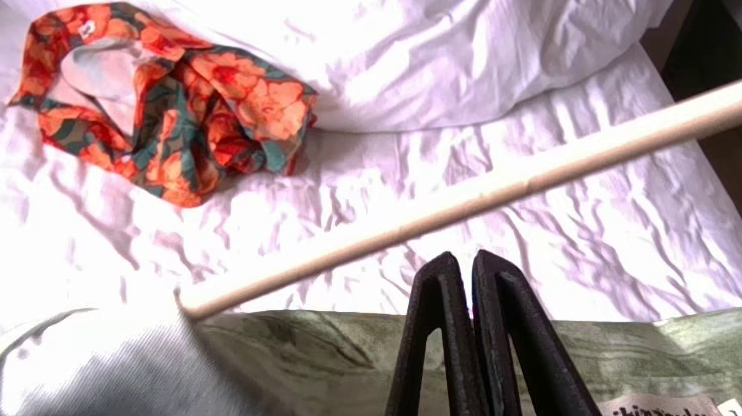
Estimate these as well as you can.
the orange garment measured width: 223 mm.
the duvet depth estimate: 859 mm.
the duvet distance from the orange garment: 281 mm.
